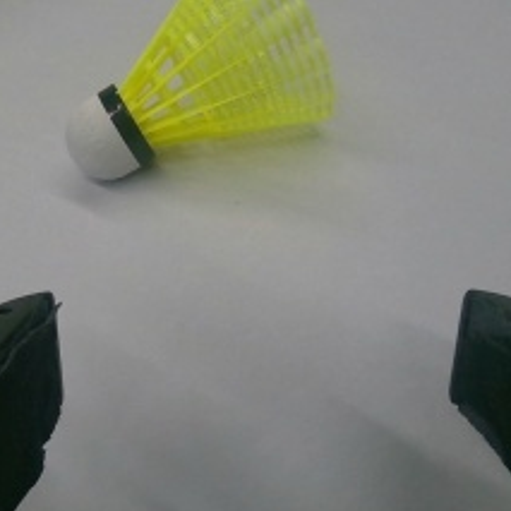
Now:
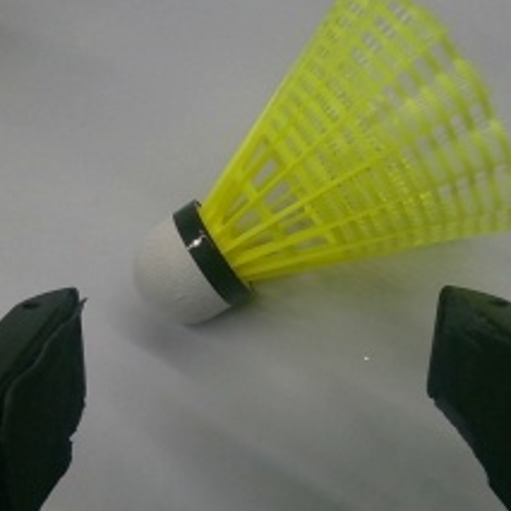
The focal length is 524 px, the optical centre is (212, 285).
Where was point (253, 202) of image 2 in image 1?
[158, 86]
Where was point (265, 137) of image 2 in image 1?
[167, 38]
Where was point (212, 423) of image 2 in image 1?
[120, 253]
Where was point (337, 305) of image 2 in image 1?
[227, 185]
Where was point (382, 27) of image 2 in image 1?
out of view
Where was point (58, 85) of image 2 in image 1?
[39, 59]
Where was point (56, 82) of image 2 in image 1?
[37, 58]
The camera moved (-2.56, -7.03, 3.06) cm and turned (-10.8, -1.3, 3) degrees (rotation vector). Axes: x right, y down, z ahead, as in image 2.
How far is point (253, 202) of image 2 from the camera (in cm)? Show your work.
Same point in image 1: (158, 86)
Lens distortion: small
Corrected for the turn = (158, 86) rotated by (10.8, 1.3, -3) degrees = (151, -33)
Disparity in y = -33 − 202 = -235 px
Pixels from centre = -33 − 285 = -318 px
Depth = (focal length × move down − pixels from centre × move ahead) ÷ disparity = (524 × (-7.03) − (-318) × 3.06) ÷ (-235) = (-3683.72 − (-973.08)) ÷ (-235) = -2710.64 ÷ (-235) = 11.5 cm
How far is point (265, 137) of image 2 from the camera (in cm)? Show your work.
Same point in image 1: (167, 38)
Lens distortion: small
Corrected for the turn = (167, 38) rotated by (10.8, 1.3, -3) degrees = (157, -93)
Disparity in y = -93 − 137 = -230 px
Pixels from centre = -93 − 285 = -378 px
Depth = (focal length × move down − pixels from centre × move ahead) ÷ disparity = (524 × (-7.03) − (-378) × 3.06) ÷ (-230) = (-3683.72 − (-1156.68)) ÷ (-230) = -2527.04 ÷ (-230) = 11.0 cm
